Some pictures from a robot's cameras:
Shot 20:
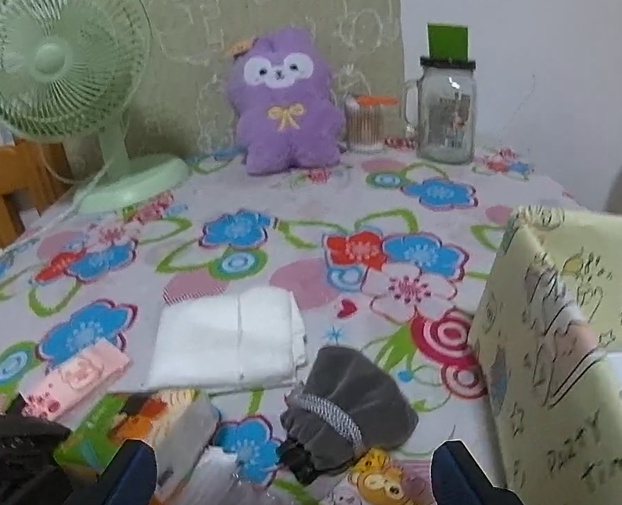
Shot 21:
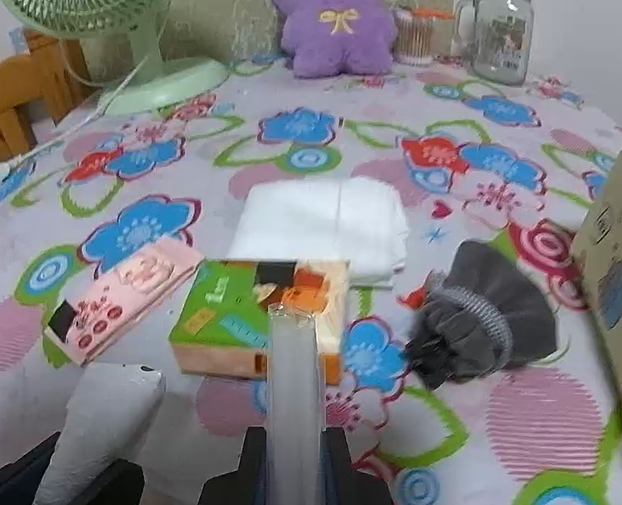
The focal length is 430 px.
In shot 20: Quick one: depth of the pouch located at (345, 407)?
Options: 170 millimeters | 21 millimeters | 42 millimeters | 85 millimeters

170 millimeters

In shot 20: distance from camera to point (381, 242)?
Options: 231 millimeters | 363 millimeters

363 millimeters

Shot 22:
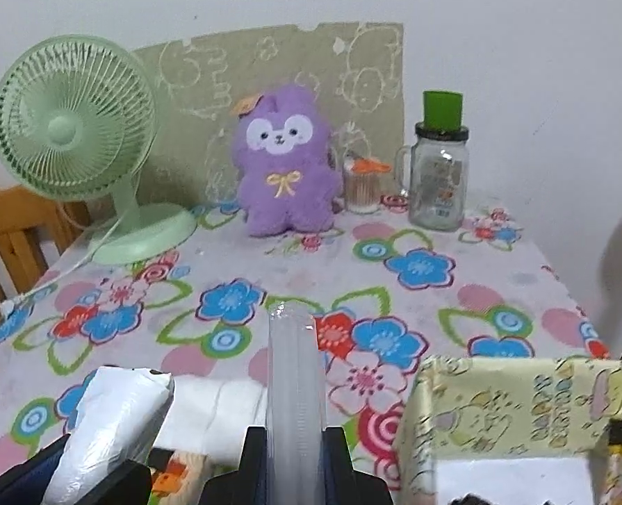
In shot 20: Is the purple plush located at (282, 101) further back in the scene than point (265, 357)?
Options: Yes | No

Yes

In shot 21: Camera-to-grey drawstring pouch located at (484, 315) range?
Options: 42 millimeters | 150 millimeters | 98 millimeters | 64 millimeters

150 millimeters

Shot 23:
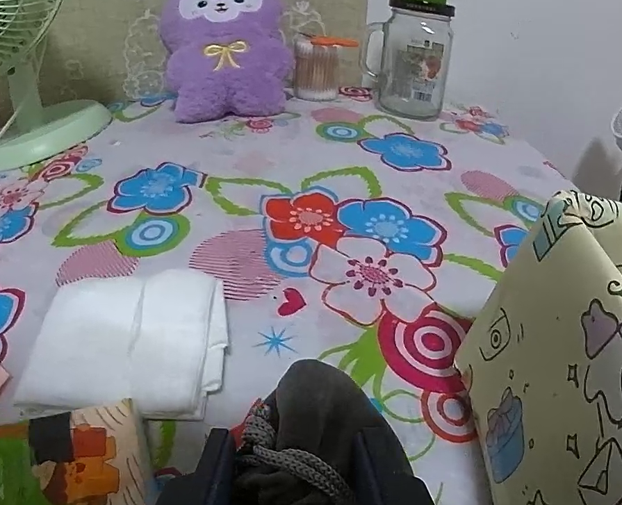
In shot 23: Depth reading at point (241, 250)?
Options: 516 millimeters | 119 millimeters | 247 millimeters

247 millimeters

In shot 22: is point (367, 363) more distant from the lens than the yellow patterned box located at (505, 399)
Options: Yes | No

Yes

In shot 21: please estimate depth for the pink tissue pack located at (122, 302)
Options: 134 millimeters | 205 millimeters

205 millimeters

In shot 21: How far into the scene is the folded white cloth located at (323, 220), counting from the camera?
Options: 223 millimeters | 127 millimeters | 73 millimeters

223 millimeters

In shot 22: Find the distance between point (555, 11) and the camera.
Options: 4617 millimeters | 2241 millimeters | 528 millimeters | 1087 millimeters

528 millimeters

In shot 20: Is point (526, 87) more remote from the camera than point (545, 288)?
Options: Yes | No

Yes

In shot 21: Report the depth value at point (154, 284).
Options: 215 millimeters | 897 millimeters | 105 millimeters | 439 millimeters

215 millimeters

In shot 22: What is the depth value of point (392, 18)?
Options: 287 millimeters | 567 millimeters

567 millimeters

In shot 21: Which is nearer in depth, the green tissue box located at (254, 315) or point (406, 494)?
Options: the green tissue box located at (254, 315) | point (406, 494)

point (406, 494)

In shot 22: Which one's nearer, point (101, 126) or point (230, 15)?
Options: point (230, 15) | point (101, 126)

point (101, 126)

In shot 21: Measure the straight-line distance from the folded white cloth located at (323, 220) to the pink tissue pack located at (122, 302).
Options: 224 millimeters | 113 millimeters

113 millimeters

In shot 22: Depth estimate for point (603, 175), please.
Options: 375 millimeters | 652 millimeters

652 millimeters

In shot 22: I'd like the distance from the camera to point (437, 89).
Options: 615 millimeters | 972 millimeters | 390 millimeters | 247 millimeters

615 millimeters

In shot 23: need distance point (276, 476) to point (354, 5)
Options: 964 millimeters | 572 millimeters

572 millimeters

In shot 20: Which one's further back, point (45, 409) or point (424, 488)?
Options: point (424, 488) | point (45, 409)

point (45, 409)

